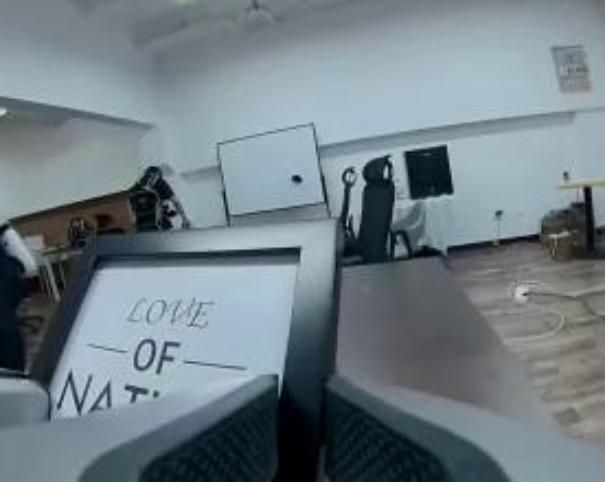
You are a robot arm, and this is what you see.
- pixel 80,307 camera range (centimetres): 13.9
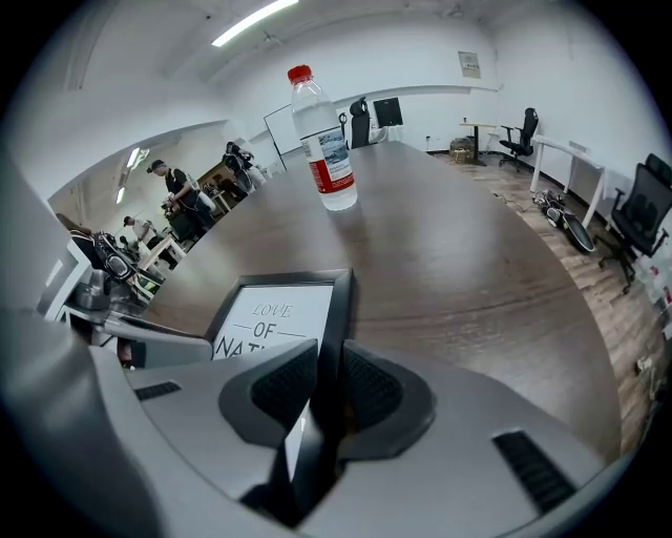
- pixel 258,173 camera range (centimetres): 269.9
